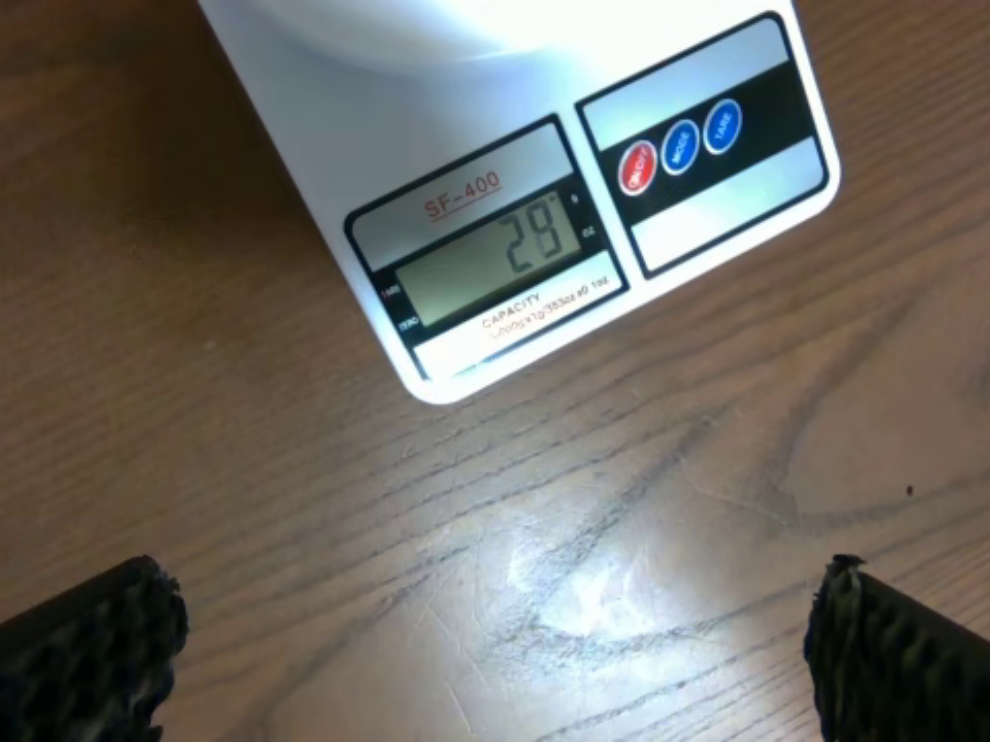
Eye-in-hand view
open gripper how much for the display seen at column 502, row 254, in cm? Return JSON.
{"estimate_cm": 1.8}
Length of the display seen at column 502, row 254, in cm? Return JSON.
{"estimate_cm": 5.1}
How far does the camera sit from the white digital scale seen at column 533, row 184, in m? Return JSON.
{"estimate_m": 0.189}
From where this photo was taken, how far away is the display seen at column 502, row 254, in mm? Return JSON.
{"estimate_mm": 192}
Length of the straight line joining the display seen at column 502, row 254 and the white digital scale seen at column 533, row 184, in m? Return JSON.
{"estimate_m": 0.021}
